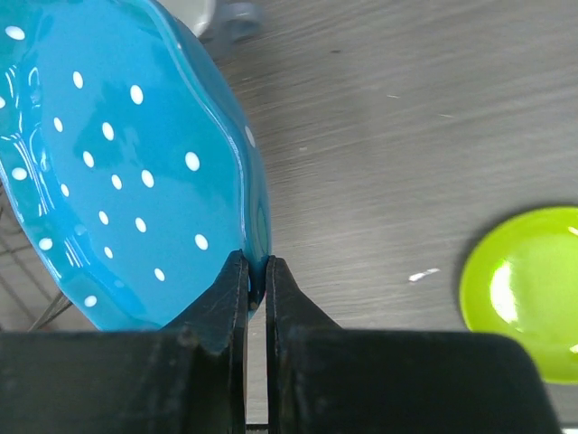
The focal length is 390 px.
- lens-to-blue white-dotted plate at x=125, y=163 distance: 18.3 cm.
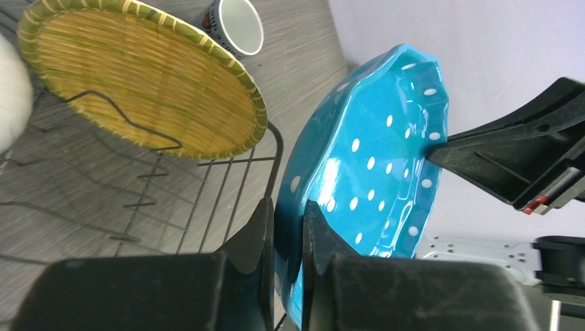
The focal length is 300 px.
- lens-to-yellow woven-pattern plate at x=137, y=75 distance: 22.9 cm.
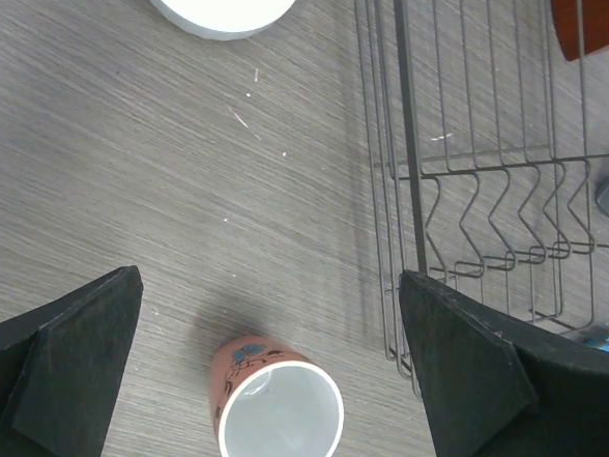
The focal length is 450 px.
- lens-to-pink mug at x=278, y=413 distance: 31.5 cm.
